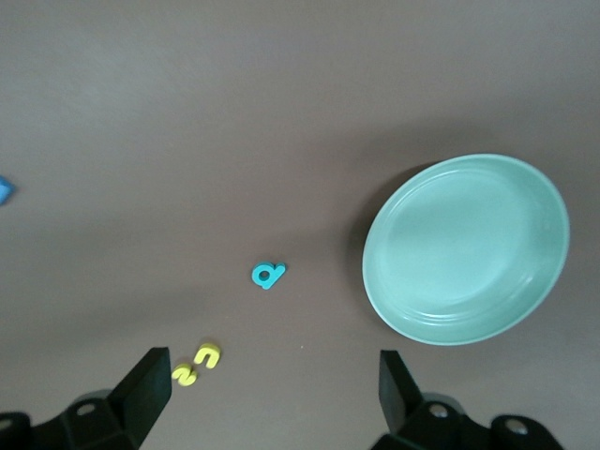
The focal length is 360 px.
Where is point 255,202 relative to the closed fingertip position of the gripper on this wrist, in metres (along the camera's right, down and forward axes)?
(-0.034, -0.083, 0.181)

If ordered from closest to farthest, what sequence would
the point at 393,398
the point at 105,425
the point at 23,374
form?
the point at 105,425, the point at 393,398, the point at 23,374

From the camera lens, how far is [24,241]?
34.8cm

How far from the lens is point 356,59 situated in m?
0.307

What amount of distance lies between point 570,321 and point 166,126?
47.2 centimetres

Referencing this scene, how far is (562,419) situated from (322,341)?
0.330m

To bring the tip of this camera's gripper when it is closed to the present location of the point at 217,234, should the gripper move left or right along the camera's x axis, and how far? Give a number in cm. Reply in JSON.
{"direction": "left", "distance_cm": 7.2}

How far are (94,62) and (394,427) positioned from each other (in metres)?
0.340

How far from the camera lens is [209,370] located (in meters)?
0.408

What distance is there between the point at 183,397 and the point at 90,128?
30.5cm

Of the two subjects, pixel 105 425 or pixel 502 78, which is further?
pixel 502 78

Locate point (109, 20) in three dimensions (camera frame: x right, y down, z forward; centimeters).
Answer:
(-15.6, -16.7, 29.0)

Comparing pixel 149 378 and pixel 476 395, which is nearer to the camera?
pixel 149 378

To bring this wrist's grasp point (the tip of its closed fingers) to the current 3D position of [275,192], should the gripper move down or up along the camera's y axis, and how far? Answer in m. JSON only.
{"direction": "up", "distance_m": 0.092}

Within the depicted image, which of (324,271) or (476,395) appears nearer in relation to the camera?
(324,271)

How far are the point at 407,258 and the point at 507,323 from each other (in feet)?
0.416

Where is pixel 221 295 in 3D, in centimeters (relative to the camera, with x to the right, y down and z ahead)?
(-8.4, 7.2, 37.7)

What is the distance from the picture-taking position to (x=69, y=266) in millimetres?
359

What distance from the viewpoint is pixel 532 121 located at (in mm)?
330

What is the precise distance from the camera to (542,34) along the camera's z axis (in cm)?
30.6

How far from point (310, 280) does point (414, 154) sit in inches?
6.32

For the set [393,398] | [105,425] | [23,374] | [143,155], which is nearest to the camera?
[105,425]

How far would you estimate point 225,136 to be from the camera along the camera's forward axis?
324 millimetres

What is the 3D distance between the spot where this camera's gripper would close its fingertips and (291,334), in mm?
239

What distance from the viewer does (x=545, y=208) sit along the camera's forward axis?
1.115 ft

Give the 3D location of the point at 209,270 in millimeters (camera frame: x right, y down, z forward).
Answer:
(-94, 44, 367)

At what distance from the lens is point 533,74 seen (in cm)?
31.6
